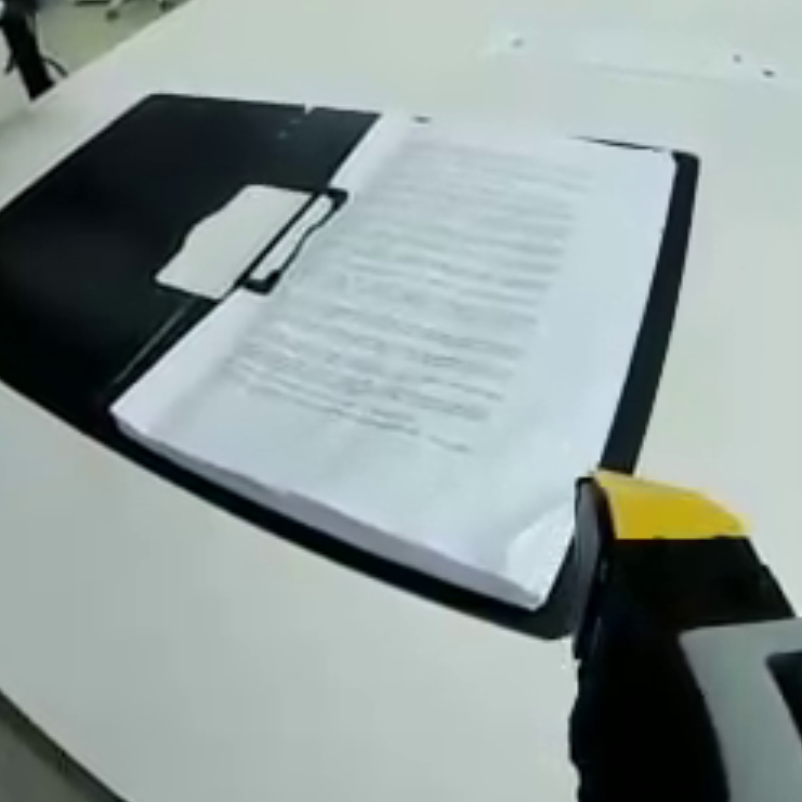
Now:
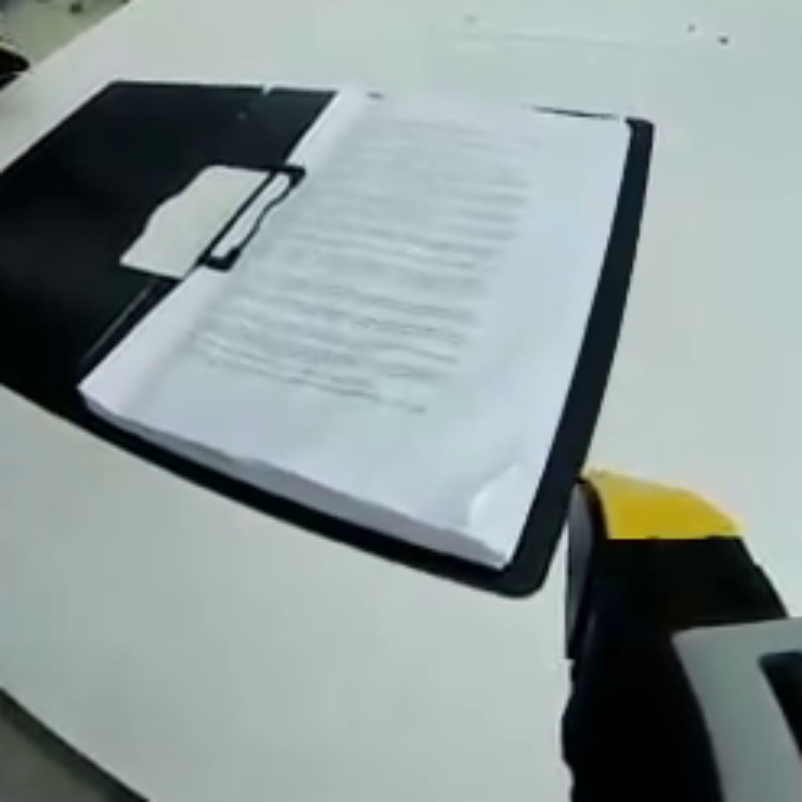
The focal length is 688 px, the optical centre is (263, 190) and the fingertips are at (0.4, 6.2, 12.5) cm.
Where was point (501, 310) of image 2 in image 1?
[544, 345]
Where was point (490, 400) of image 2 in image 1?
[532, 439]
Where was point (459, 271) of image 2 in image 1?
[502, 304]
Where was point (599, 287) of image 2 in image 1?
[643, 323]
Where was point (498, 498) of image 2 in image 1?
[537, 540]
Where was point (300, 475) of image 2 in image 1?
[335, 509]
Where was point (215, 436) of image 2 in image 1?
[250, 465]
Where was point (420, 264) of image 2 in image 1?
[463, 296]
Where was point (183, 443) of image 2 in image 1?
[216, 470]
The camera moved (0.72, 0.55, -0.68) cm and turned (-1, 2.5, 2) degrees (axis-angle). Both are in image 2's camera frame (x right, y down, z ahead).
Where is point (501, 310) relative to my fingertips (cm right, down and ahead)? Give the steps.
In image 1: (544, 345)
Lens distortion: too large to triangulate
Estimated depth ≈ 30.4 cm
Right of the camera ≈ 11.1 cm
Down from the camera ≈ 5.6 cm
From the fingertips = (right, down, depth) - fingertips = (11.1, 5.6, 30.4) - (0.4, 6.2, 12.5) = (10.7, -0.6, 17.9) cm
If I closed now, would that point be between the fingertips? no
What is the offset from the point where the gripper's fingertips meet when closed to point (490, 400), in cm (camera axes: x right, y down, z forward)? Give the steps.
In image 1: (532, 439)
Lens distortion: too large to triangulate
Estimated depth ≈ 26.4 cm
Right of the camera ≈ 9.4 cm
Down from the camera ≈ 8.7 cm
From the fingertips = (right, down, depth) - fingertips = (9.4, 8.7, 26.4) - (0.4, 6.2, 12.5) = (9.0, 2.5, 13.9) cm
If I closed now, would that point be between the fingertips? no
